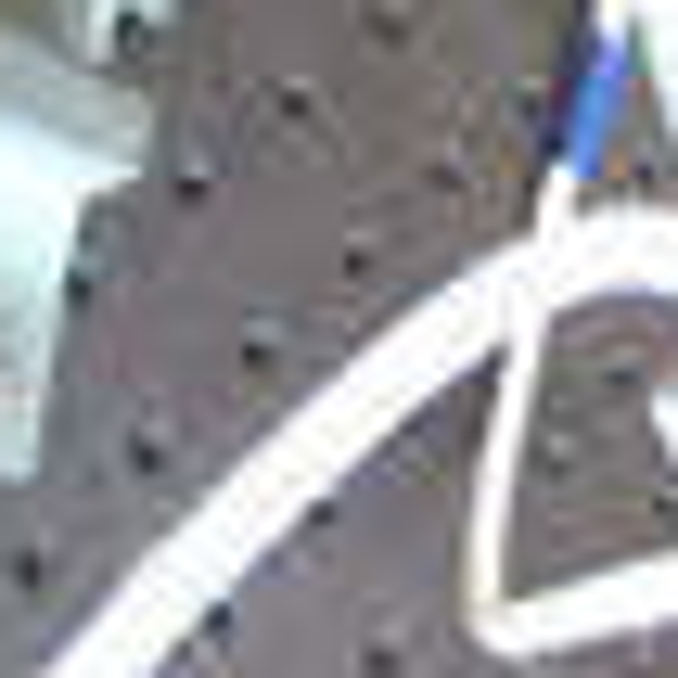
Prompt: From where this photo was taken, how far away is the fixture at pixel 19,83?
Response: Roughly 179 mm from the viewpoint.

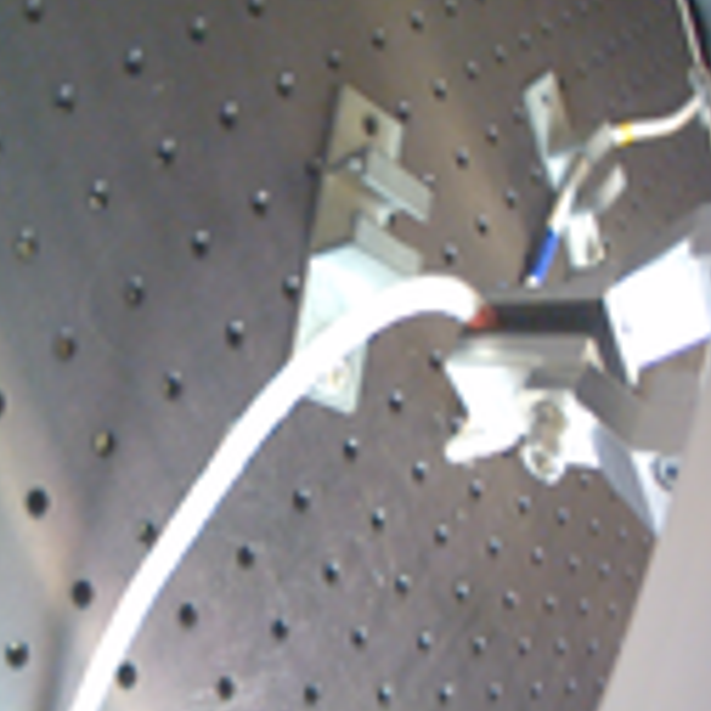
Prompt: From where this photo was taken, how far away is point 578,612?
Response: Roughly 302 mm from the viewpoint.

